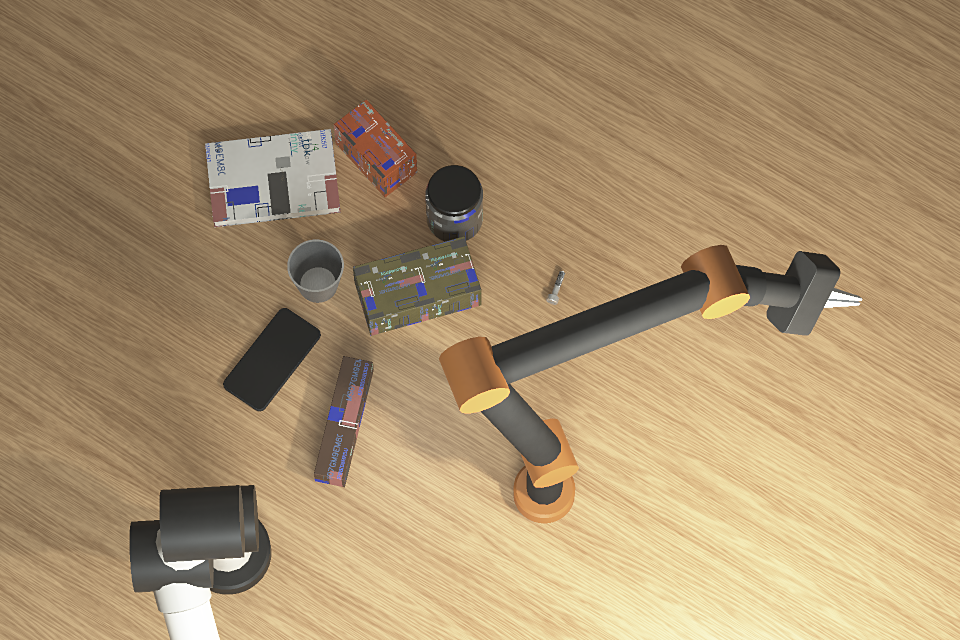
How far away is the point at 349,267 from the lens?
4724mm

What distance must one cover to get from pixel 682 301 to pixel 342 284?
789 mm

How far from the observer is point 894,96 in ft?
15.841

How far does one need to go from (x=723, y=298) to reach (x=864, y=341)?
25.09 inches

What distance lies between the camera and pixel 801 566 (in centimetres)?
455.0

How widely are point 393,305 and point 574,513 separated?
0.419 meters

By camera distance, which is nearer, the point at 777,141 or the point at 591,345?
the point at 591,345

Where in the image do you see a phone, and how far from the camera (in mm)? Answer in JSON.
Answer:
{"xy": [272, 359], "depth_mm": 4661}

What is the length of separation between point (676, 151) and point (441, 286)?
453 mm

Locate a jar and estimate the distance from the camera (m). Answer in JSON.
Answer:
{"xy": [454, 203], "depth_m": 4.637}

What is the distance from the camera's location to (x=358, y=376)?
15.156 ft

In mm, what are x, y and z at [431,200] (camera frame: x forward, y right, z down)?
(4639, -74, -182)

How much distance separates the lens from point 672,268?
4723 mm

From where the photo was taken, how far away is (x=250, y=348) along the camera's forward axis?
183.75 inches

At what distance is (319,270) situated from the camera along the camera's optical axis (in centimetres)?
471.8

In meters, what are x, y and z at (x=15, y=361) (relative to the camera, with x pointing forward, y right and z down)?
(4.669, -0.713, 0.064)

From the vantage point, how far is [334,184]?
475.3 cm

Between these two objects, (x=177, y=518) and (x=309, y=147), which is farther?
(x=309, y=147)
